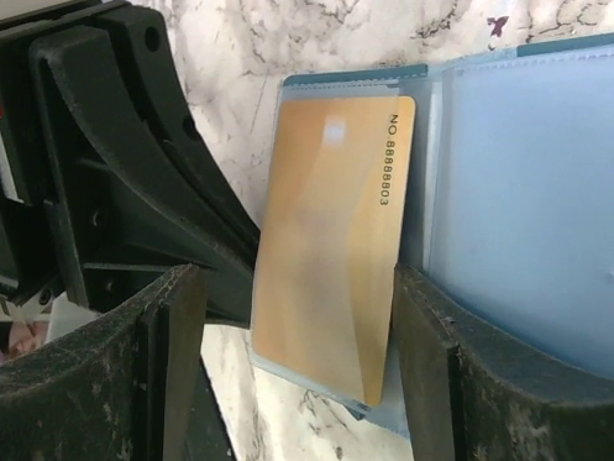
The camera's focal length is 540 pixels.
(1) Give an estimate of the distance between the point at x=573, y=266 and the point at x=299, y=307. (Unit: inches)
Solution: 3.2 in
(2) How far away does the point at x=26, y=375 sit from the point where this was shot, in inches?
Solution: 3.0 in
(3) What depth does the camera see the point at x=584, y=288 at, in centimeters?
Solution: 10.6 cm
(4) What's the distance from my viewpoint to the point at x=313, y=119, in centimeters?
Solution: 16.4 cm
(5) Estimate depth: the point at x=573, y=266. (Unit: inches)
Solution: 4.2 in
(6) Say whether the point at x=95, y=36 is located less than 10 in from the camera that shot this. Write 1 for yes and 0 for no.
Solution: 1
